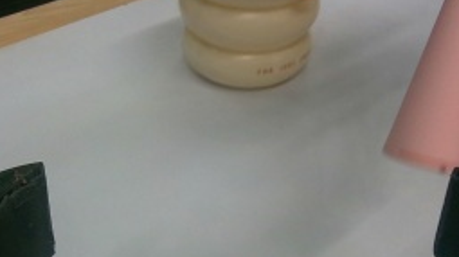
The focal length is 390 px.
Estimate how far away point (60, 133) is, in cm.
27.4
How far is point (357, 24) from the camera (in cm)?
36.1
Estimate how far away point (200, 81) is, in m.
0.309
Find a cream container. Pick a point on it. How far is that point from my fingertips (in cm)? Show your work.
Where the fingertips would meet: at (240, 191), depth ≈ 11.4 cm
Cream container: at (249, 31), depth ≈ 25.9 cm
Ahead = object depth - fingertip depth = 25.9 - 11.4 = 14.5 cm
Right of the fingertips ≈ 1.8 cm
Down from the fingertips ≈ -9.7 cm
Distance = √(ahead² + right² + down²) = √(14.5² + 1.8² + (-9.7)²) = 17.5 cm
